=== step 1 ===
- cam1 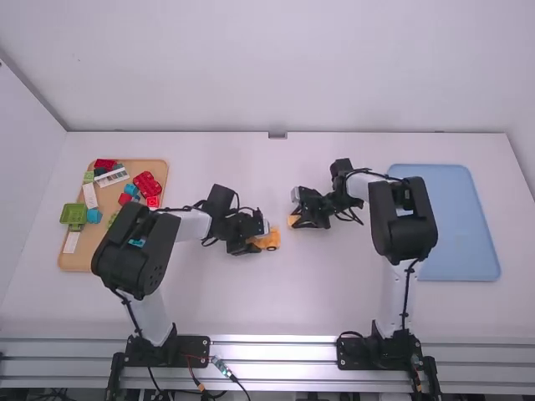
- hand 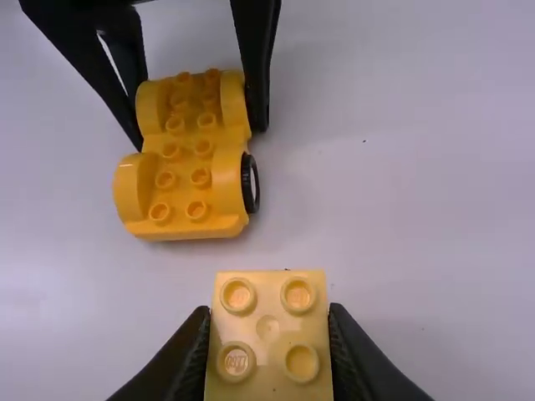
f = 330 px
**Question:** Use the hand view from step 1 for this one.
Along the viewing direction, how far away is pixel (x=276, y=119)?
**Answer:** 17.9 centimetres.

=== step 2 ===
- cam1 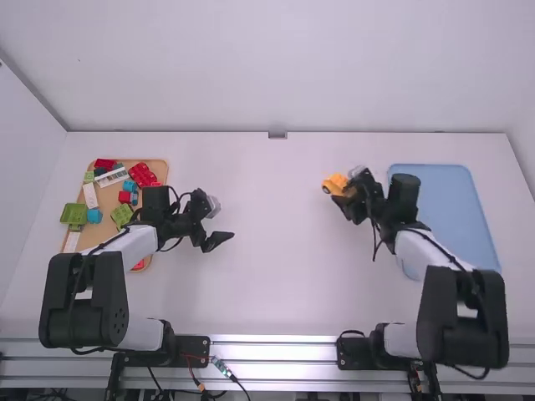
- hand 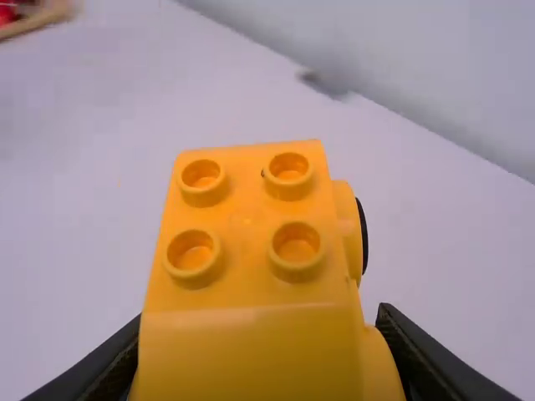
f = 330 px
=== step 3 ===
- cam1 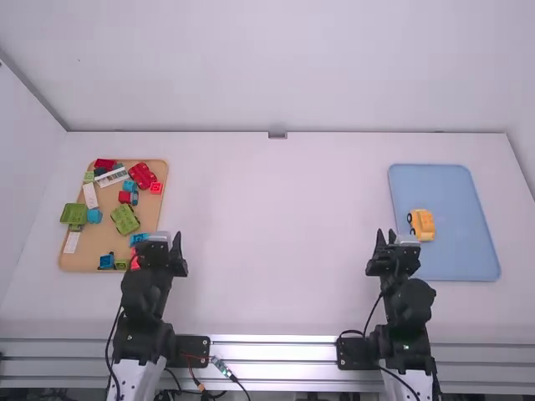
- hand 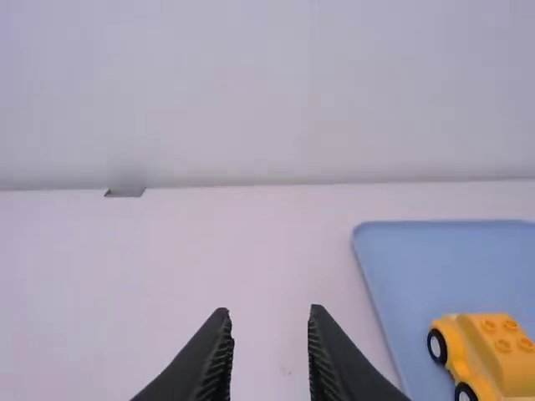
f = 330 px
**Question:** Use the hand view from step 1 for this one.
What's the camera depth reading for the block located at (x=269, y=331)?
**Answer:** 8.6 centimetres.

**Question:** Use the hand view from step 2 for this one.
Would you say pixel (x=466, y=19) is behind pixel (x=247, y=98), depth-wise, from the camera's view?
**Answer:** Nope.

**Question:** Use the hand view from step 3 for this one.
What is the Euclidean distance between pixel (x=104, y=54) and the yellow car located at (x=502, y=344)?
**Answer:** 58.8 centimetres.

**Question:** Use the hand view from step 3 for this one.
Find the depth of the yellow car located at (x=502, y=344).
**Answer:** 24.0 centimetres.

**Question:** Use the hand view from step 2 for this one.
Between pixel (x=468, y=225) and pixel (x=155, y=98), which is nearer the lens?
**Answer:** Pixel (x=468, y=225).

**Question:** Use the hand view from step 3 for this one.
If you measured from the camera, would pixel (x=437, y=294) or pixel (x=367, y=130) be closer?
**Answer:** Pixel (x=437, y=294).

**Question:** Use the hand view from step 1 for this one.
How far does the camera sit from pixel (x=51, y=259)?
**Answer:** 16.0 centimetres.

